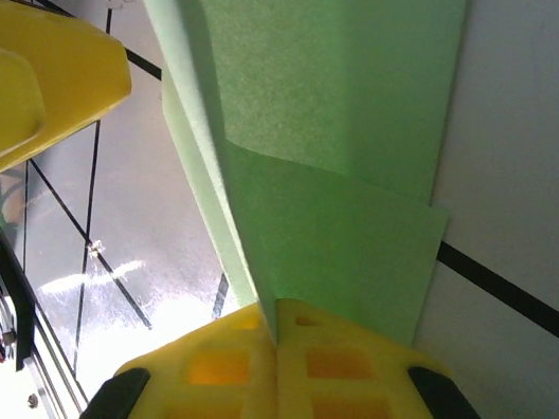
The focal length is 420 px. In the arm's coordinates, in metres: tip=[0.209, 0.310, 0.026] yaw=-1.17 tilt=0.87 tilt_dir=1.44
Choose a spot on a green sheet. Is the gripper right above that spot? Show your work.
Green sheet: pixel (352, 102)
Going straight down, the gripper lands at: (309, 308)
Offset right in the image ≈ 0.013 m
Offset up in the image ≈ 0.048 m
Image right, in the arm's axes = (cos(yaw), sin(yaw)) = (cos(-1.17), sin(-1.17)) = (0.390, -0.921)
Image up, in the arm's axes = (-sin(yaw), cos(yaw)) = (0.921, 0.390)
Move = offset right × image right + offset up × image up = 0.013 × (0.390, -0.921) + 0.048 × (0.921, 0.390) = (0.049, 0.007) m
Target = tip + move = (0.209, 0.310) + (0.049, 0.007) = (0.258, 0.317) m
Length of the move = √(0.049² + 0.007²) = 0.049 m
Lined up (within 0.02 m)? 0.049 ≥ 0.02, so no
